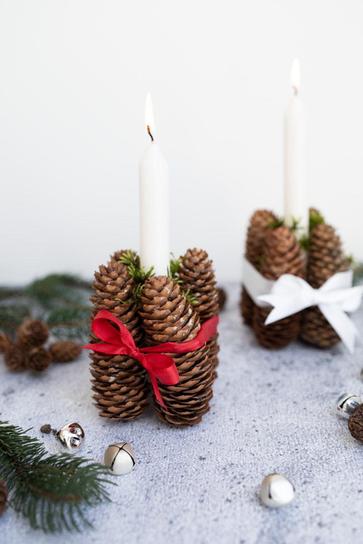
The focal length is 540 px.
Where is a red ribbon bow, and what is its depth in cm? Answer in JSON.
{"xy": [146, 354], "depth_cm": 39.0}
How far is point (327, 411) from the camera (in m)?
0.42
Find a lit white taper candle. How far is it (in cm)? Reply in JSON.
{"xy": [153, 202], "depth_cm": 40.5}
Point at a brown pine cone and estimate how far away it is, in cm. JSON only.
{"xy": [118, 369], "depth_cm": 40.2}
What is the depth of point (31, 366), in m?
0.49
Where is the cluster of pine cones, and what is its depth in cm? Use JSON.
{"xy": [154, 330], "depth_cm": 38.8}
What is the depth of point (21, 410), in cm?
44.1
